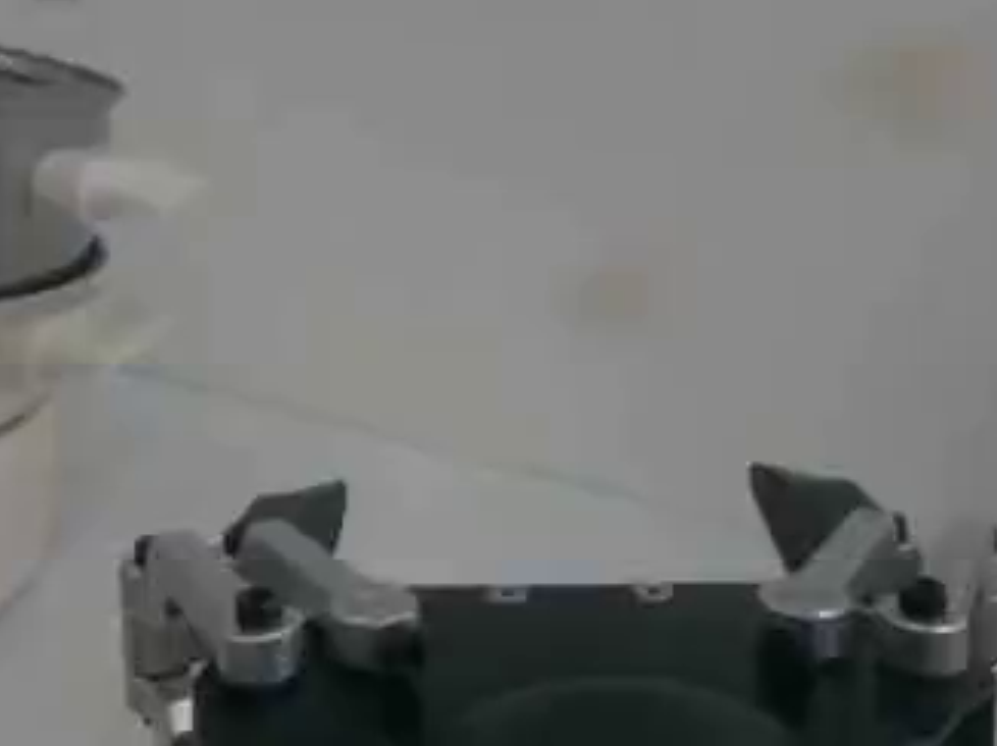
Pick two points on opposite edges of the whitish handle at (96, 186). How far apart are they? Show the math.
Physical size ≈ 5.9 cm
Endpoints: (35, 186), (200, 186)
Size in pixels = 200 − 35 = 165 px
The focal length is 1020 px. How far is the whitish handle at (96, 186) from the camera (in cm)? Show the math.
Distance from the camera = focal length × physical size ÷ size in pixels = 1020 × 5.9 ÷ 165 = 36.5 cm
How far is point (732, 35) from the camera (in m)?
0.61
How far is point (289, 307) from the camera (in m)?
0.65
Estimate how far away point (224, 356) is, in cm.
66.2
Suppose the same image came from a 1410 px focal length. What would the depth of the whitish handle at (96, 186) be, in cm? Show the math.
Distance from the camera = focal length × physical size ÷ size in pixels = 1410 × 5.9 ÷ 165 = 50.4 cm
